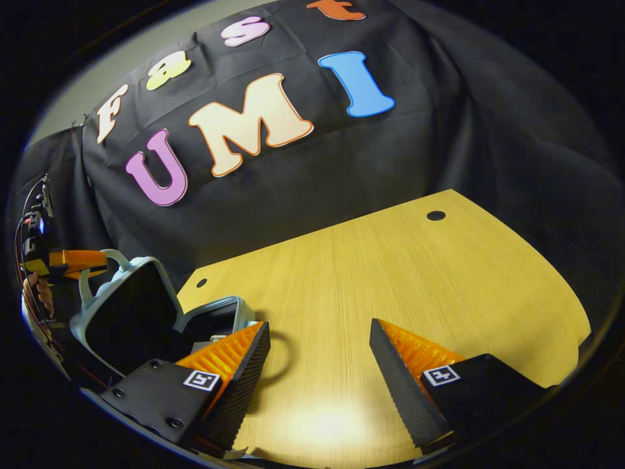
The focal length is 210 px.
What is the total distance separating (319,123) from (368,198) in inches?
13.25

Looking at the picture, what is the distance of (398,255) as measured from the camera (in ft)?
1.558

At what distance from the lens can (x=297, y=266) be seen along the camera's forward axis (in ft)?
2.007

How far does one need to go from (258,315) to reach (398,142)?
72.7 cm

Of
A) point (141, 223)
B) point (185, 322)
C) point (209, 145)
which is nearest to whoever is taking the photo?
point (185, 322)

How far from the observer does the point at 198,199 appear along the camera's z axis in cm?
71.6

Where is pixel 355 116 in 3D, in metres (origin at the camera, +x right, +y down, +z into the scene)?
(0.134, -0.430, 0.565)

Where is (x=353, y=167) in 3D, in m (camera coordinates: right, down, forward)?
(0.134, -0.256, 0.657)

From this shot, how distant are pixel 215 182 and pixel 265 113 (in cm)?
33.0

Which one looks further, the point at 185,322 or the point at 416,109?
the point at 416,109

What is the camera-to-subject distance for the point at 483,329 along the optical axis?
215 mm

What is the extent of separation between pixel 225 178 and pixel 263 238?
30.0 centimetres

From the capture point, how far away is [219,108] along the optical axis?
550mm

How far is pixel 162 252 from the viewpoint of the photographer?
84.4 cm

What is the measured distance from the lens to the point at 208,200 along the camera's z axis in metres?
0.721

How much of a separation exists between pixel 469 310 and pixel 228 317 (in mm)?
520

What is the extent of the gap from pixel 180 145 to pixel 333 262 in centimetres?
72.4

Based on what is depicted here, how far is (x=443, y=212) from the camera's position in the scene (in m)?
0.537

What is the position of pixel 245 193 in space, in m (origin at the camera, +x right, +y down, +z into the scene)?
(-0.241, -0.169, 0.710)

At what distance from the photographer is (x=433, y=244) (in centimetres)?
44.9

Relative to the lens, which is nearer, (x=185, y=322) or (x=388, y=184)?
(x=185, y=322)

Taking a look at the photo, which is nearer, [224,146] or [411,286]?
[411,286]

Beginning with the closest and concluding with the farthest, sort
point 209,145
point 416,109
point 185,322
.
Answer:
1. point 185,322
2. point 416,109
3. point 209,145
